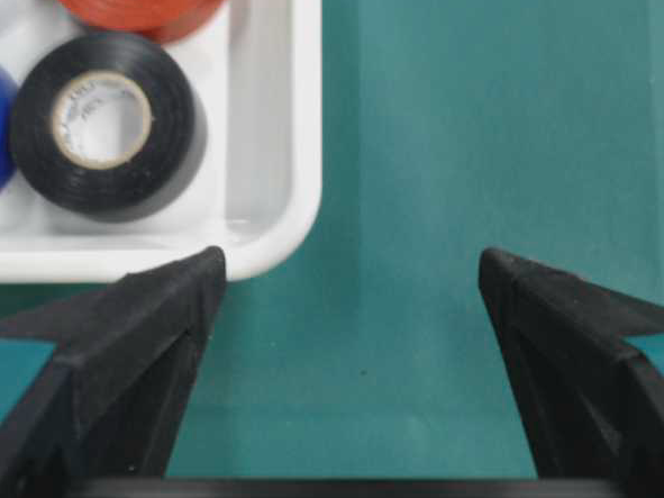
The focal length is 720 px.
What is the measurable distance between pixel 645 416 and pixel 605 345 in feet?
0.044

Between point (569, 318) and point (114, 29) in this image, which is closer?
point (569, 318)

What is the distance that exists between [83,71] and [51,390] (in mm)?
203

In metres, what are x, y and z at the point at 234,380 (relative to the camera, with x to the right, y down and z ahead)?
(-0.036, 0.049, 0.266)

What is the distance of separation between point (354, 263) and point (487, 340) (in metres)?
0.056

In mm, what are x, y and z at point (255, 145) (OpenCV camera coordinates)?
(-30, -40, 279)

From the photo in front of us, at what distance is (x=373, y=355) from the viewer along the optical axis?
0.866 feet

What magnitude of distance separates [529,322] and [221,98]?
0.186 metres

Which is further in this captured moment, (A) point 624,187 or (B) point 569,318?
(A) point 624,187

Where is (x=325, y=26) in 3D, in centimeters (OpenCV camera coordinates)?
(-0.3, -8.9, 28.6)

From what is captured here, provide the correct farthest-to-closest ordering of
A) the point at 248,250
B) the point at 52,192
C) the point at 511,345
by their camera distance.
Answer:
the point at 52,192
the point at 248,250
the point at 511,345

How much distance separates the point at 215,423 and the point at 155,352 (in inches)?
5.75

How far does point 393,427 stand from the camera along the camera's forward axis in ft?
0.852

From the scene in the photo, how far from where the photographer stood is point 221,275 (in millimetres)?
163

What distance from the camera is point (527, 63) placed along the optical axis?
10.96 inches

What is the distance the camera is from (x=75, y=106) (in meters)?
0.273

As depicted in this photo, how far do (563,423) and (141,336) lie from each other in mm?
75

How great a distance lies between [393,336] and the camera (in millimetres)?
265

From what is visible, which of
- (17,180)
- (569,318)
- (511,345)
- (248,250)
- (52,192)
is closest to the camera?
(569,318)

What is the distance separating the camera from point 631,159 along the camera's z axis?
27.0cm

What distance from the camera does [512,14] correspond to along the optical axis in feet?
0.925

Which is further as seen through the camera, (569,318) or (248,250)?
(248,250)

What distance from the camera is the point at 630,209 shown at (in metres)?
0.267
